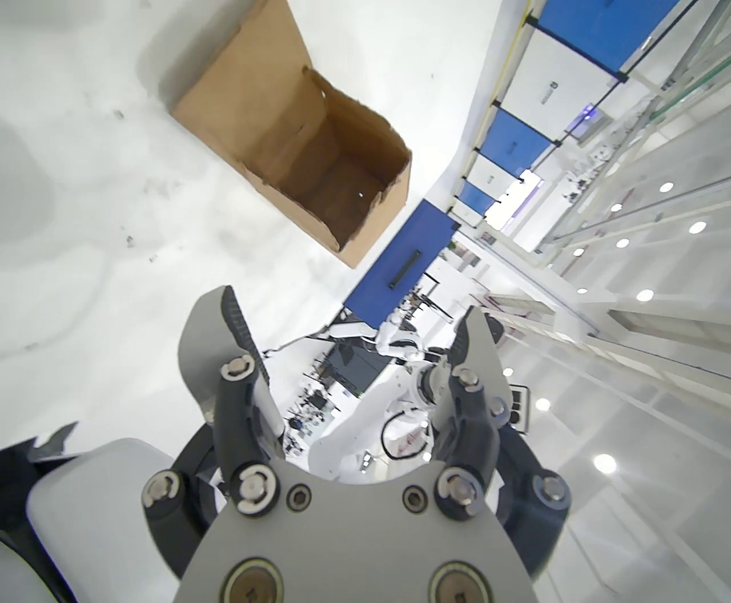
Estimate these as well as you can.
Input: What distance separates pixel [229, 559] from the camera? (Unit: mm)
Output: 50 millimetres
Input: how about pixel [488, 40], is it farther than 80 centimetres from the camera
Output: no
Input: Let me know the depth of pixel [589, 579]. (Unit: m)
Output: 4.086 metres
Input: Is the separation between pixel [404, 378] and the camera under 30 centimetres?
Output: no
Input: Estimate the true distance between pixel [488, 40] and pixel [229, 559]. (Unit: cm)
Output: 57.1 centimetres
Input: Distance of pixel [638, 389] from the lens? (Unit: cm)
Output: 487.2 centimetres
